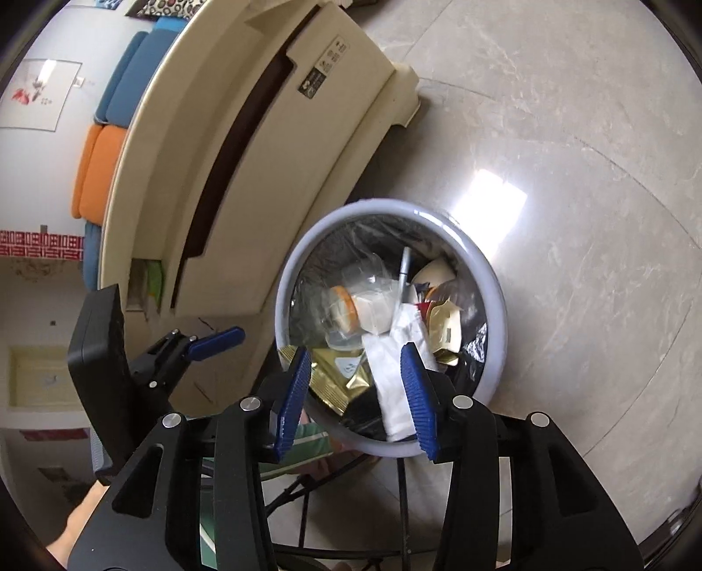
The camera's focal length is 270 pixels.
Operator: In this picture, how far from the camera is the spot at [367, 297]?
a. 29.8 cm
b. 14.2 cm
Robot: a.
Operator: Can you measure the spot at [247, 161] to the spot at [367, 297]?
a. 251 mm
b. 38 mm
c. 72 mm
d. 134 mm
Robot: a.
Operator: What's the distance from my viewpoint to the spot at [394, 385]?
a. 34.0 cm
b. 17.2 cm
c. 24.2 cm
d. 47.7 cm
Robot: c.
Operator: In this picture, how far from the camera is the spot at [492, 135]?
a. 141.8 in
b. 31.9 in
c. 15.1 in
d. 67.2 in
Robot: c.
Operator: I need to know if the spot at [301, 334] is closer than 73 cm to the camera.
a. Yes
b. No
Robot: a.
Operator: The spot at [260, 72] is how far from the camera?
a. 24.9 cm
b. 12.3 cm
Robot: a.
